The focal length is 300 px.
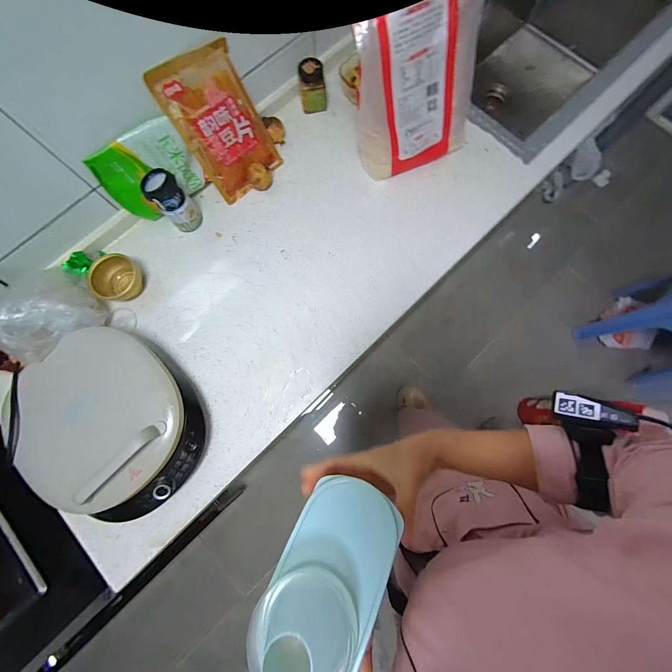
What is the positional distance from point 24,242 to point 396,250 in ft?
2.448

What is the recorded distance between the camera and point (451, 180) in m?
0.726

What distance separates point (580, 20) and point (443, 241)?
107.7 cm

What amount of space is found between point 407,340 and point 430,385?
0.758 feet

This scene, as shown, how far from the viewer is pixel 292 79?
29.73 inches

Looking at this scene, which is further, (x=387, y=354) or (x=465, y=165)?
(x=387, y=354)

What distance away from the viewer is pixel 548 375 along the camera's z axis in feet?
4.833

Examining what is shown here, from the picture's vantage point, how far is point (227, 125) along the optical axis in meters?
0.644

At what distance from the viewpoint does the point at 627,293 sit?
144.5cm

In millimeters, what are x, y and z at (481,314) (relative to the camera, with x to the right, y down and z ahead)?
(729, -106, 1513)

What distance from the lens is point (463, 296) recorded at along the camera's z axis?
4.910 ft

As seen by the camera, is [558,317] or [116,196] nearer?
[116,196]

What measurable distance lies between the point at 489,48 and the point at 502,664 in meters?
1.630

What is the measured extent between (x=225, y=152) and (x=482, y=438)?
2.401 feet

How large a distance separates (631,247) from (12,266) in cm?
264.4

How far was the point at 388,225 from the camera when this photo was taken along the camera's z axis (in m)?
0.701

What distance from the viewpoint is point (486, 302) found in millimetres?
1506

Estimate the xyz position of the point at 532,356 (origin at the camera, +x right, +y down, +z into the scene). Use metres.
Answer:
(0.968, 0.100, 1.490)

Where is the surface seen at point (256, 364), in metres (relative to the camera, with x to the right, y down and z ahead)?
(-0.167, 0.061, 0.640)

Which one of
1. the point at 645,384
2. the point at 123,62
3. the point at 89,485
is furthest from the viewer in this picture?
the point at 645,384

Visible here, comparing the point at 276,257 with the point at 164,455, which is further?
the point at 276,257

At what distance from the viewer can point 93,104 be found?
579 mm

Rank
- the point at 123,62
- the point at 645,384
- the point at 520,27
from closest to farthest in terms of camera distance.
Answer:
the point at 123,62, the point at 520,27, the point at 645,384
